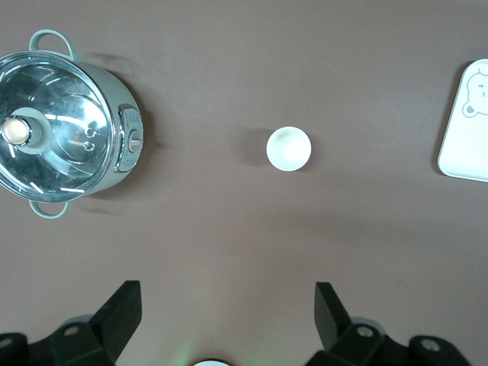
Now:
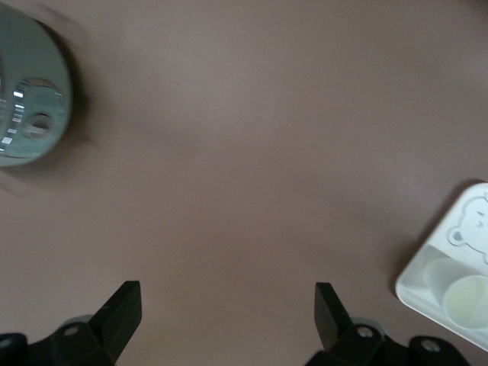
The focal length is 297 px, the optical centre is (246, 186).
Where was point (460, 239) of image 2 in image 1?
[473, 110]
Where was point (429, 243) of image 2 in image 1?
[452, 123]
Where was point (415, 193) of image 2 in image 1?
[428, 89]
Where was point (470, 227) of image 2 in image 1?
[477, 99]
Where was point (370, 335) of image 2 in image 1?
on the gripper
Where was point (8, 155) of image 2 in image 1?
[120, 170]
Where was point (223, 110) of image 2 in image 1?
[262, 81]
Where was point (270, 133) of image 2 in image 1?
[304, 86]
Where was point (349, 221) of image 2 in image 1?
[386, 130]
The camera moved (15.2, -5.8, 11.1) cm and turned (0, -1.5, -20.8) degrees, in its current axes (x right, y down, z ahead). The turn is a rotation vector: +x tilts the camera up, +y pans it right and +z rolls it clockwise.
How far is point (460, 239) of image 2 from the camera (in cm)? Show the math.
Same point in image 1: (473, 110)
Lens distortion: small
With the camera's turn undone = (473, 110) rotated by (0, 1.5, 20.8) degrees = (498, 197)
Parallax in y = 197 - 239 = -42 px
Pixels from centre = 197 - 186 = 11 px
Depth = (focal length * move down - pixels from centre * move ahead) / parallax = (297 * (-5.8) - 11 * 11.1) / (-42) = (-1722.6 - 122.1) / (-42) = -1844.7 / (-42) = 43.9 cm
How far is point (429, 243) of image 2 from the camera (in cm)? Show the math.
Same point in image 1: (452, 123)
Lens distortion: small
With the camera's turn undone = (452, 123) rotated by (0, 1.5, 20.8) degrees = (473, 202)
Parallax in x = 473 - 429 = 44 px
Pixels from centre = 473 - 246 = 227 px
Depth = (focal length * move right - pixels from centre * move ahead) / parallax = (297 * 15.2 - 227 * 11.1) / 44 = (4514.4 - 2519.7) / 44 = 1994.7 / 44 = 45.3 cm
